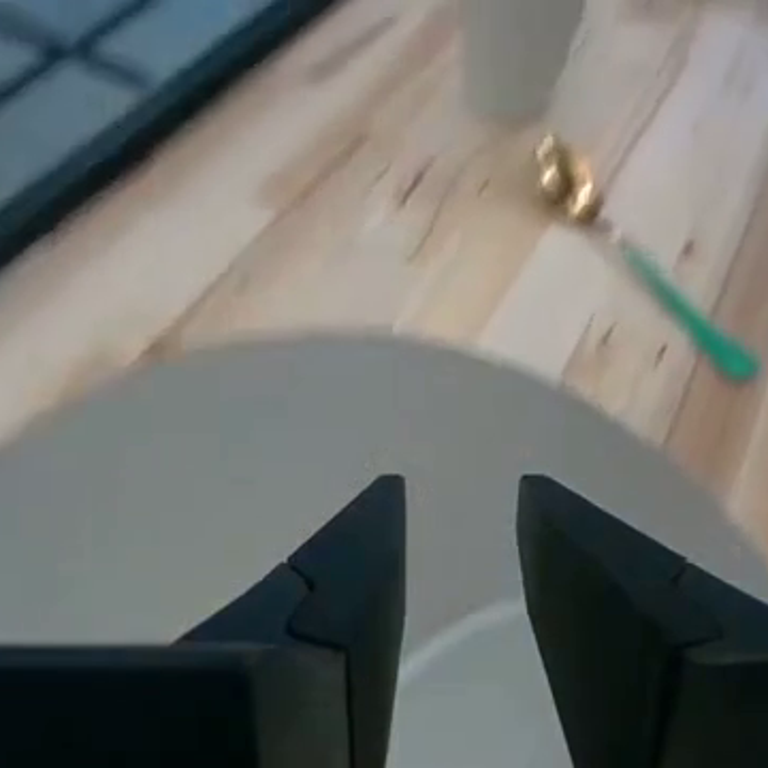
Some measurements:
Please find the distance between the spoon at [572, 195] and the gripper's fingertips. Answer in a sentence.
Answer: The separation between the fingertips and the spoon at [572, 195] measures 0.328 metres.
